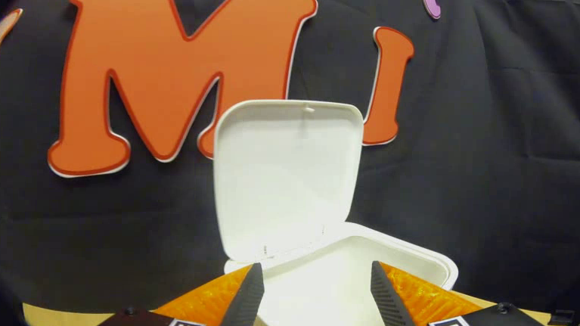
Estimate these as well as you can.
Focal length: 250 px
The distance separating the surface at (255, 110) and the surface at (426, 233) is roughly 69.1 cm.
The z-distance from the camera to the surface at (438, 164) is 61.5 cm.
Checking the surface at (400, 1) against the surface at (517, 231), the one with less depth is the surface at (400, 1).
